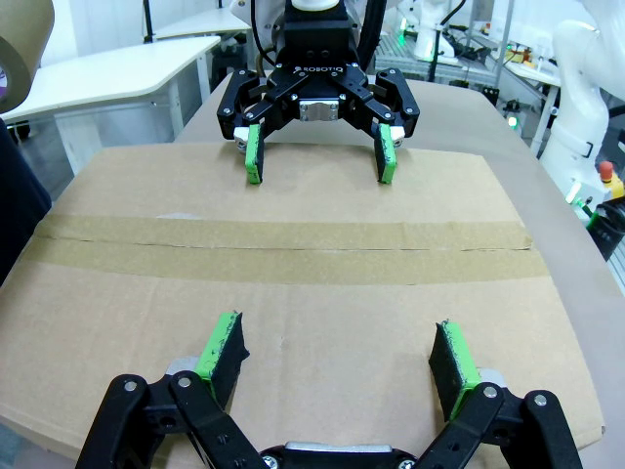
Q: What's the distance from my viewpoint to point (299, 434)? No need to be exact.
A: 12 centimetres
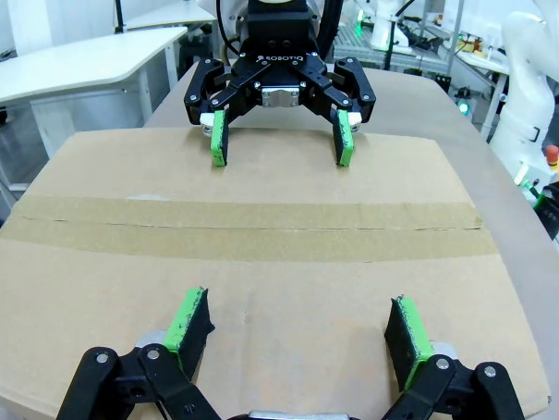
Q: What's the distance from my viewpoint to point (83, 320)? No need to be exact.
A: 14 centimetres
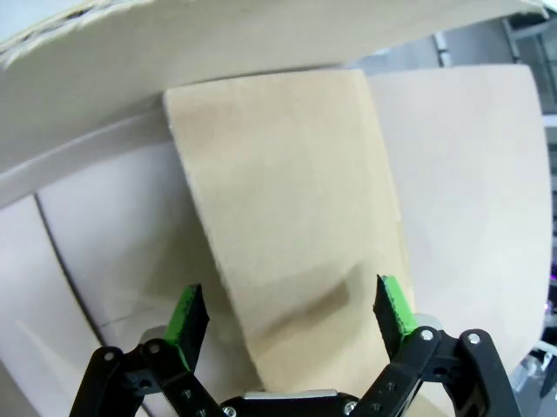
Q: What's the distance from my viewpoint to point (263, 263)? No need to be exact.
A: 14 centimetres
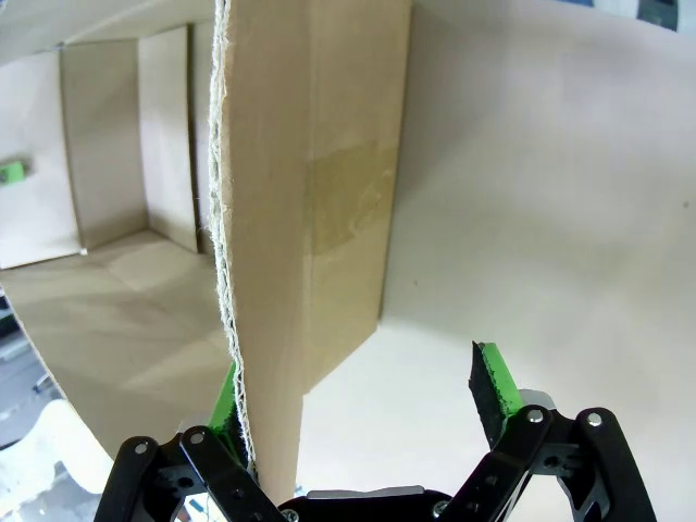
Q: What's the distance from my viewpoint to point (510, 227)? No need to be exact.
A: 24 centimetres
